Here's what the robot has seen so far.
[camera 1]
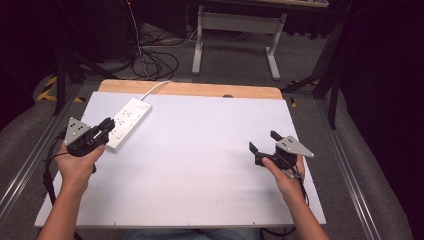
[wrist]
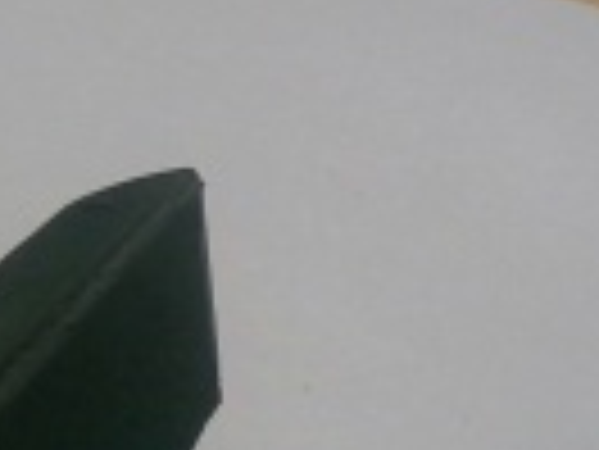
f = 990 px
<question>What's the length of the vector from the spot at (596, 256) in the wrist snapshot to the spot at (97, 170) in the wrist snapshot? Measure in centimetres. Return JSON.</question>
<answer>{"value_cm": 14.8}</answer>
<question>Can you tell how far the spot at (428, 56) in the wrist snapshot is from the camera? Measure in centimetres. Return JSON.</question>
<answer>{"value_cm": 35.5}</answer>
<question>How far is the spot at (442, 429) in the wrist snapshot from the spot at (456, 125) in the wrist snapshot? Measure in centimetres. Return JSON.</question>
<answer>{"value_cm": 12.8}</answer>
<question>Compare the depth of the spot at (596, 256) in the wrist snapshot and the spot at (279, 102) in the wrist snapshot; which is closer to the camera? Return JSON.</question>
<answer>{"value": "spot at (596, 256) in the wrist snapshot"}</answer>
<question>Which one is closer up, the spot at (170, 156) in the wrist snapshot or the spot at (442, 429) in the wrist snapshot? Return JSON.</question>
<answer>{"value": "spot at (442, 429) in the wrist snapshot"}</answer>
